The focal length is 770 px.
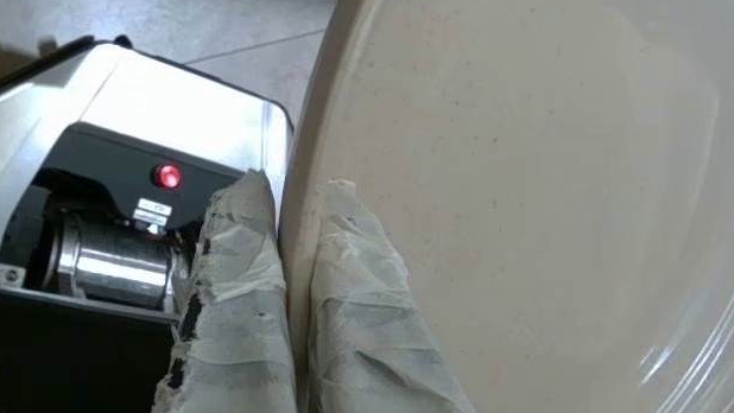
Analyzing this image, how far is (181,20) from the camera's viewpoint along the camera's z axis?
106.2cm

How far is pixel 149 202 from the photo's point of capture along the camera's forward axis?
84.4 cm

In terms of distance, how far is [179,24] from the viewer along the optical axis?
3.490ft

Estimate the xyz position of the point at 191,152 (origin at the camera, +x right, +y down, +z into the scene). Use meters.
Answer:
(-0.199, -0.062, 0.864)

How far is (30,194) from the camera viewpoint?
799mm

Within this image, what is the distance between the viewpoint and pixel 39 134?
29.86 inches

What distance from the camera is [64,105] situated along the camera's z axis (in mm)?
768

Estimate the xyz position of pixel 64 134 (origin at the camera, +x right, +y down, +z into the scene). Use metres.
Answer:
(-0.314, -0.076, 0.772)

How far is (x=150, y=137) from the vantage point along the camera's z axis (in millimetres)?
834

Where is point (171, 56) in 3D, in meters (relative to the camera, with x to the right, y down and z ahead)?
(-0.273, -0.210, 1.066)

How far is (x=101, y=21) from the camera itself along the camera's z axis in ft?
3.29

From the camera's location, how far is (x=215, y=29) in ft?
3.58
